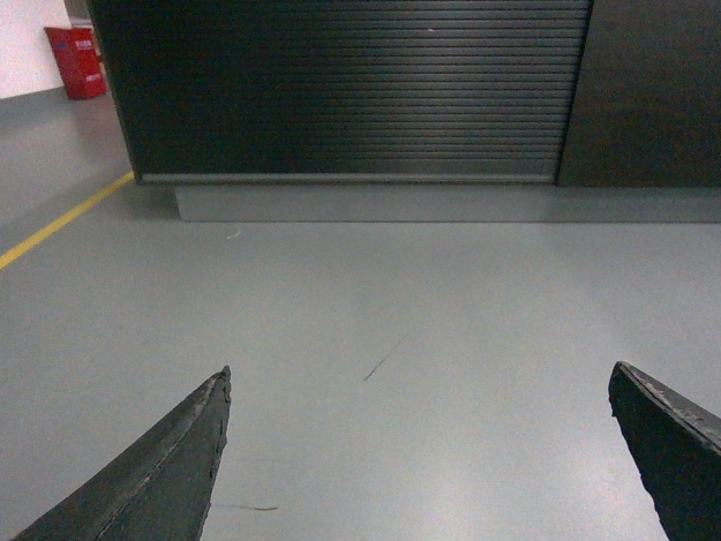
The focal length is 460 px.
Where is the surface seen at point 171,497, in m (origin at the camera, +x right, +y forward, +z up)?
(-0.032, 0.080, -0.039)

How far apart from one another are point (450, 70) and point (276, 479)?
3.683 feet

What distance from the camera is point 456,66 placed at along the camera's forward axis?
50.84 inches

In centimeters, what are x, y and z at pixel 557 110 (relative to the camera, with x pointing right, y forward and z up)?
(56.8, 132.9, 46.2)

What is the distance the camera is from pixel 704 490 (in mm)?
70

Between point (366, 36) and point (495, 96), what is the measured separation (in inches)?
15.65

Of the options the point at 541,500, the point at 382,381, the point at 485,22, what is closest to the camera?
the point at 541,500

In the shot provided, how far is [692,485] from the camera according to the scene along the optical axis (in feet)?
0.237

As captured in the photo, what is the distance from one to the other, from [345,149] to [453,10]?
1.547 ft

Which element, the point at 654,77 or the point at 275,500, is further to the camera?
the point at 654,77

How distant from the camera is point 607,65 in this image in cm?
124.9

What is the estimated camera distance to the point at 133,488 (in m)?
0.071

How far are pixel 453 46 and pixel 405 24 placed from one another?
0.144 metres

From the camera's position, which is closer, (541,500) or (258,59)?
(541,500)

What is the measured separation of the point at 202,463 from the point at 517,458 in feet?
2.538

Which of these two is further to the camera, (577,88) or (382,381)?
(577,88)

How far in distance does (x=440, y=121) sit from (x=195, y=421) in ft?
4.549

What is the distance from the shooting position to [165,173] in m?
1.492

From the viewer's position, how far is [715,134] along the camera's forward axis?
131.6cm

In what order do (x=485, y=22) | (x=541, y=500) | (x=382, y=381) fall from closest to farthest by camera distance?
1. (x=541, y=500)
2. (x=382, y=381)
3. (x=485, y=22)

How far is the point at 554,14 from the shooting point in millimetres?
1216

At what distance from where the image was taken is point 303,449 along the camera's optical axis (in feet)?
2.555

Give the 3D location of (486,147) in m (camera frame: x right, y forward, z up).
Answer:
(0.378, 1.393, 0.371)
